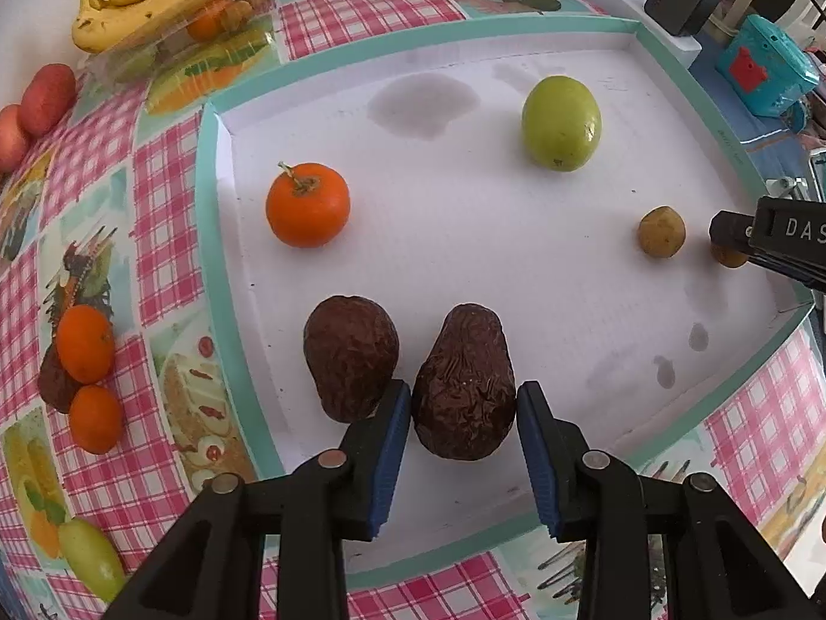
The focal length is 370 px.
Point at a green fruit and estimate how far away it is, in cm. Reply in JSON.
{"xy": [560, 110], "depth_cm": 14.3}
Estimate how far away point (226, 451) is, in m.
0.125
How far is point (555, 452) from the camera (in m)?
0.078
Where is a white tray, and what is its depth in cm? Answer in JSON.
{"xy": [454, 219], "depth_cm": 16.0}
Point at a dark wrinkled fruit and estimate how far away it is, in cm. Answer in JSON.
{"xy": [464, 394], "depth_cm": 10.8}
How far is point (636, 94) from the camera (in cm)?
19.9
